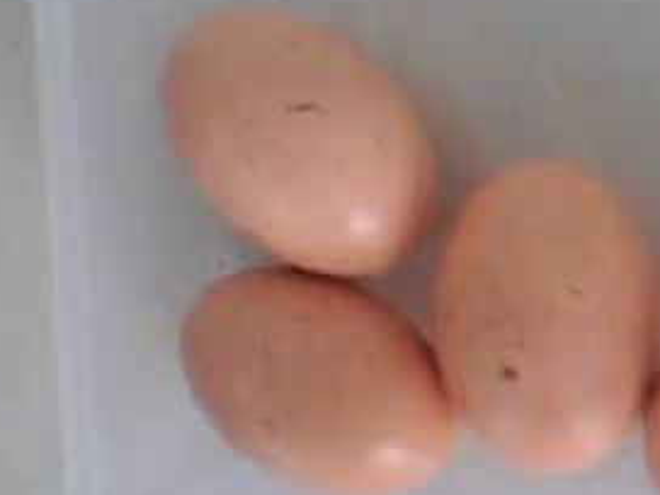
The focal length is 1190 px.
[INFO] camera proximity pixel (399,231) vs pixel (86,323): Pixel (399,231).
[INFO] lens-to-pixel (588,321) distance: 20 centimetres.
[INFO] camera range to pixel (212,370): 23 centimetres.
[INFO] pixel (326,374) camera range: 22 centimetres.
[INFO] pixel (607,161) depth from viewpoint: 24 centimetres.
